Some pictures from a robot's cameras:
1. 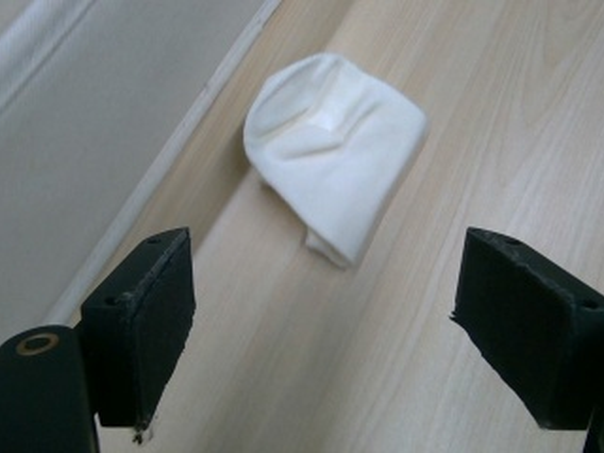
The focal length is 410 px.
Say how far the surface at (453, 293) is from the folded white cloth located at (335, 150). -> Close to 8.8cm.
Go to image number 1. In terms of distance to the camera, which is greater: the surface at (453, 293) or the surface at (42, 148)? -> The surface at (453, 293) is further.
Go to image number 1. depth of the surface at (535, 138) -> That's 21.8cm.
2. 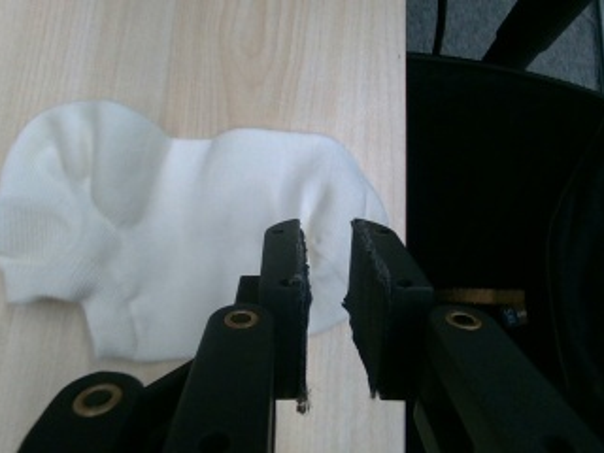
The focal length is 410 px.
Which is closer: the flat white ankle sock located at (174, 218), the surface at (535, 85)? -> Pretty sure it's the flat white ankle sock located at (174, 218).
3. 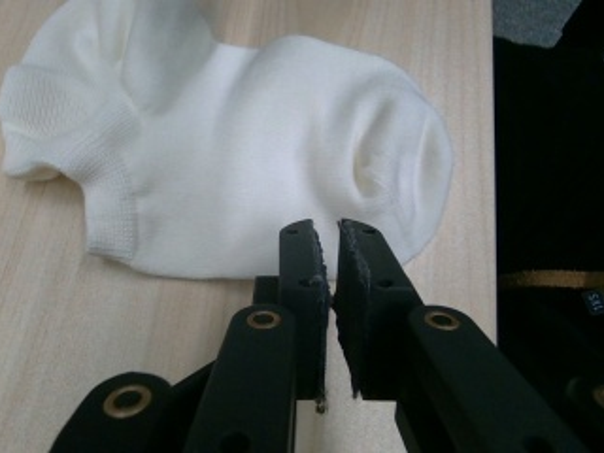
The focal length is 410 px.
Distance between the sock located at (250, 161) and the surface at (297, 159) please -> ~1.6cm
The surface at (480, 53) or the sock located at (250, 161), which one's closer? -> The nearer one is the sock located at (250, 161).
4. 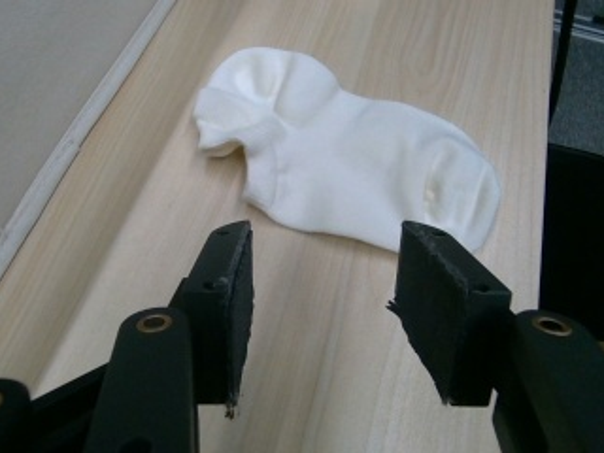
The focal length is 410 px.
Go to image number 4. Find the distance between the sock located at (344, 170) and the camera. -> Roughly 20.0cm from the viewpoint.
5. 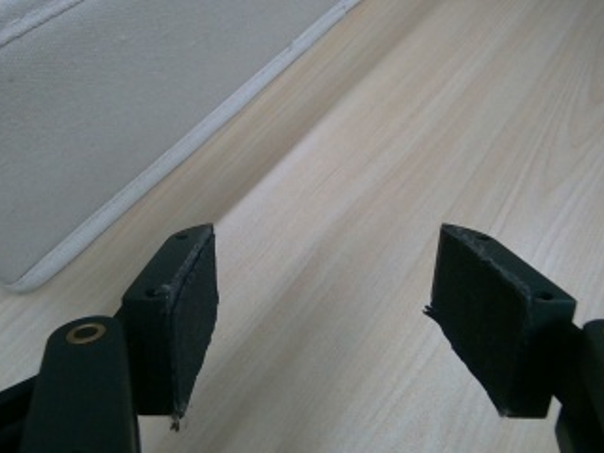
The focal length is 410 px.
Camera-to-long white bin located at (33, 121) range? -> Looks like 11.8cm.
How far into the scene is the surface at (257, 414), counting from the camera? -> Its depth is about 15.8cm.
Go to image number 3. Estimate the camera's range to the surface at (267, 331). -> Looks like 6.7cm.
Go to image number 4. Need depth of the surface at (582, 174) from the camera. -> Looks like 32.4cm.
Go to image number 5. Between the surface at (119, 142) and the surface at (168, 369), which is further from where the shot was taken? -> The surface at (119, 142) is the more distant one.
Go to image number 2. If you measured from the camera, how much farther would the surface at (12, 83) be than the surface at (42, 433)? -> About 10.7cm.
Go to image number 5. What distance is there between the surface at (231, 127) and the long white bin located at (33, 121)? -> Somewhere around 10.5cm.
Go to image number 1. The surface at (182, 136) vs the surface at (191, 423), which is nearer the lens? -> The surface at (191, 423) is the nearer one.
